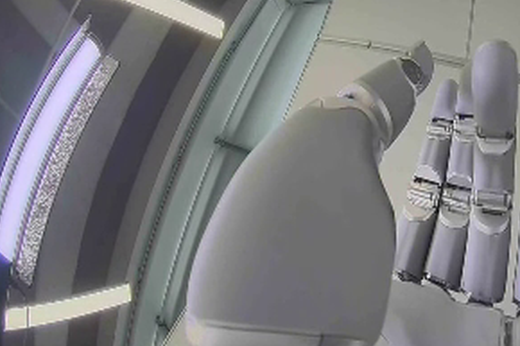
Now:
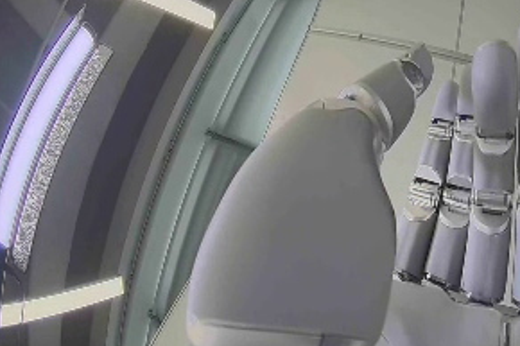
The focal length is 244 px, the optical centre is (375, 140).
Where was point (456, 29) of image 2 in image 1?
[466, 39]
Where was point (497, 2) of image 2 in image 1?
[507, 9]
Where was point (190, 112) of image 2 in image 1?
[199, 120]
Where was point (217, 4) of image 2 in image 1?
[226, 13]
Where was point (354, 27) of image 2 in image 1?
[363, 36]
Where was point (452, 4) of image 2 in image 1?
[462, 11]
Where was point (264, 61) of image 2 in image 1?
[273, 70]
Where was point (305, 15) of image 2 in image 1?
[314, 23]
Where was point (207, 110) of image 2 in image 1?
[215, 118]
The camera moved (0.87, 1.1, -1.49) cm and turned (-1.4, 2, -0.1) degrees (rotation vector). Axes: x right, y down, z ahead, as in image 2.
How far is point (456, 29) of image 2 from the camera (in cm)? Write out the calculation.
Match in image 1: (466, 39)
Lens distortion: too large to triangulate
Estimated depth ≈ 121.5 cm
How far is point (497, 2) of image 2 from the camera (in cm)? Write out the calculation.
Match in image 1: (507, 9)
Lens distortion: too large to triangulate
Estimated depth ≈ 121.7 cm
